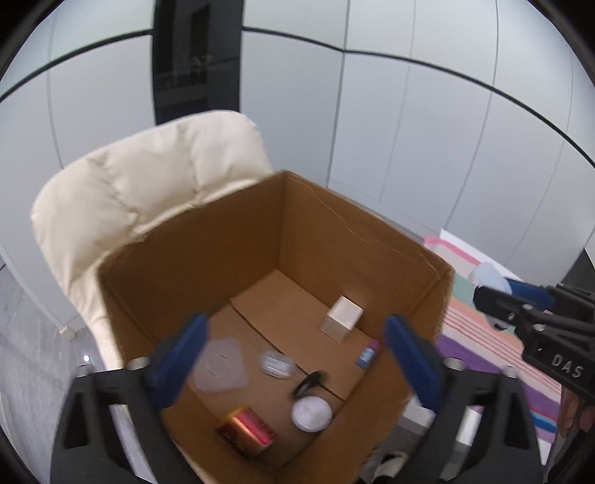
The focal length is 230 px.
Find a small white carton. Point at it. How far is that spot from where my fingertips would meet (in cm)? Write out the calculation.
Where the fingertips would meet: pixel (295, 310), depth ≈ 13.1 cm
Small white carton: pixel (342, 317), depth ≈ 34.5 cm
Ahead = object depth − fingertip depth = 34.5 − 13.1 = 21.4 cm
Right of the fingertips ≈ 7.4 cm
Down from the fingertips ≈ 6.9 cm
Total distance = √(ahead² + right² + down²) = √(21.4² + 7.4² + 6.9²) = 23.7 cm
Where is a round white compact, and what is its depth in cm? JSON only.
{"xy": [311, 412], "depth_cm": 25.8}
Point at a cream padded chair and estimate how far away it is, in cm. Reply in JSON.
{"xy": [148, 174], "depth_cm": 33.3}
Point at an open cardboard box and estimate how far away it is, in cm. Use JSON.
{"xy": [179, 238], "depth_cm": 24.2}
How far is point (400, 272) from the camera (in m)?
0.28
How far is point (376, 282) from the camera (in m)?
0.32
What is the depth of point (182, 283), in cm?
27.9
